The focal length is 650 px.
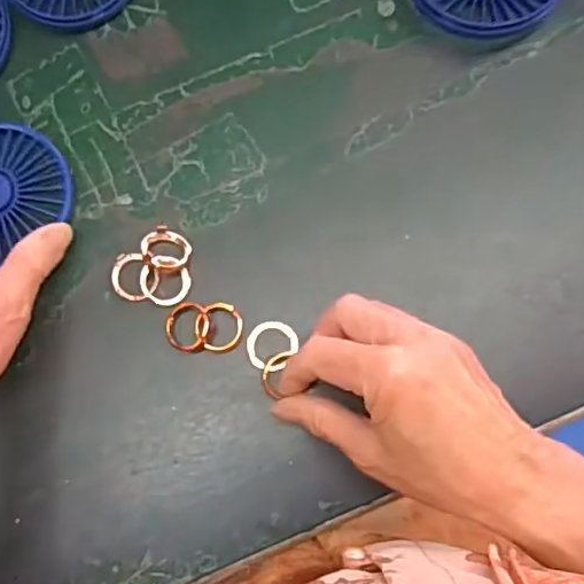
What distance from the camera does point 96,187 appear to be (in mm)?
383

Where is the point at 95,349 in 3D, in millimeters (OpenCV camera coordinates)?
(-113, 33, 361)

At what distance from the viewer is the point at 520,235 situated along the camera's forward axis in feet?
1.256

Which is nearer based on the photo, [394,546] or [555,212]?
[394,546]

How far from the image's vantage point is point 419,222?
15.08 inches

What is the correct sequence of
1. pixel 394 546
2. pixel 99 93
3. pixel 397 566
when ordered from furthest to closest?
pixel 99 93 → pixel 394 546 → pixel 397 566

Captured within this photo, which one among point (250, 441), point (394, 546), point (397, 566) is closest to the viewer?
point (397, 566)

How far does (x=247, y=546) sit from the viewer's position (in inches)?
13.61

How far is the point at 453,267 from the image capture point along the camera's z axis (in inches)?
14.86

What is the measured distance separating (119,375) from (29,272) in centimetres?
7.5

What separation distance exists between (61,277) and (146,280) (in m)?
0.052

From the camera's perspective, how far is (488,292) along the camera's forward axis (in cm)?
37.4

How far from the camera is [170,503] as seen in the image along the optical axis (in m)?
0.349

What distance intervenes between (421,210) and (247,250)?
0.103 metres

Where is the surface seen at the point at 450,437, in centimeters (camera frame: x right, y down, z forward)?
(7.0, 6.5, 28.9)

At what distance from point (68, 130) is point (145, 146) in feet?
0.158

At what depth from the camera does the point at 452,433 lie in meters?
0.290

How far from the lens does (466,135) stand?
0.392 meters

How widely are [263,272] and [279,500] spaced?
5.09 inches

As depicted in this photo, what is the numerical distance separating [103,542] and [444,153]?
0.969 ft

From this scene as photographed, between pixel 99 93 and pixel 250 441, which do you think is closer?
pixel 250 441

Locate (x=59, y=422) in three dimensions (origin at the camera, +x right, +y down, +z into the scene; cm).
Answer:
(-13.4, 7.5, 35.7)

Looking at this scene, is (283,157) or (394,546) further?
(283,157)
